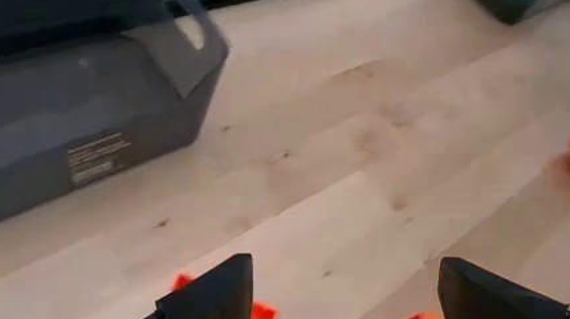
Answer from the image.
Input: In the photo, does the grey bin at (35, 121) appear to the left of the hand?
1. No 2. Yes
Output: 2. Yes
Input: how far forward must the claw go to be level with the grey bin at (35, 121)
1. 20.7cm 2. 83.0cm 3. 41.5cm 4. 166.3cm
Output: 1. 20.7cm
